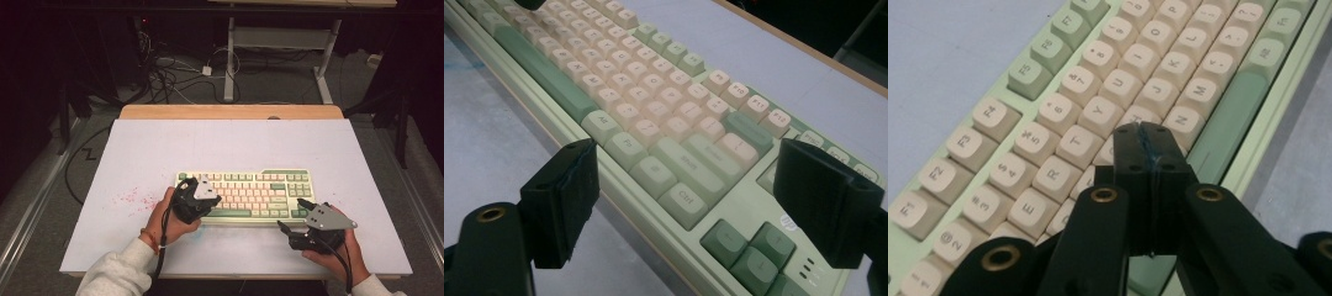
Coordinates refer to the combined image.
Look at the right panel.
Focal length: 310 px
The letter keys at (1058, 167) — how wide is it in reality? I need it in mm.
17 millimetres
